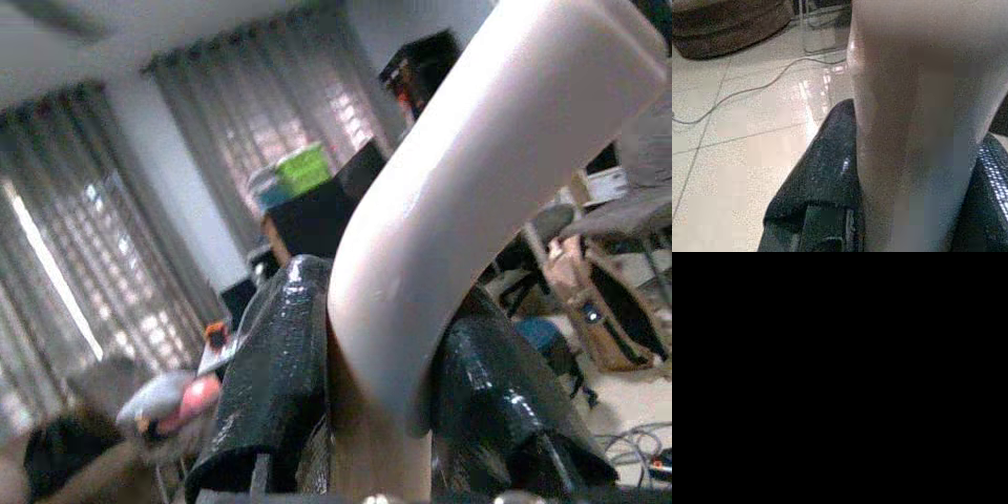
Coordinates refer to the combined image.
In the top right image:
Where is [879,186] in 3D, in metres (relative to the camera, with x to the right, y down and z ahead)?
(0.007, 0.010, 0.064)

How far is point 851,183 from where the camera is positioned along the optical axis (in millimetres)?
66

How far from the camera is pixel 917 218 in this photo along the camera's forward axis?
65 millimetres

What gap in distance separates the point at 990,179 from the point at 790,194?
3.4 centimetres

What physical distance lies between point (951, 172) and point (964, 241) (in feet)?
0.056

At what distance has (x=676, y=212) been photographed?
117.0 cm

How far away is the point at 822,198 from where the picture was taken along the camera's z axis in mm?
62

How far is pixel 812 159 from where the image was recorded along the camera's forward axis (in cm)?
7.2

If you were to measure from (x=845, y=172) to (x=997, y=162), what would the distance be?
2.8 centimetres

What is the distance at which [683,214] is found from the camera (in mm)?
1156

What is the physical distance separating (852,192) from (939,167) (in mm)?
16

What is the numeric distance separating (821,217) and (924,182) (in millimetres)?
17

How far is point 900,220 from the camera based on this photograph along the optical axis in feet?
0.219

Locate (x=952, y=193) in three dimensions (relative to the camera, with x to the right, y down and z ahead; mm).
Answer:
(18, 11, 61)

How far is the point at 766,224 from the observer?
67 millimetres

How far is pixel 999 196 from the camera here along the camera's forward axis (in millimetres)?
60

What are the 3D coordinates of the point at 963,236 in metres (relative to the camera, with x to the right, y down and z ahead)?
(0.022, 0.020, 0.068)
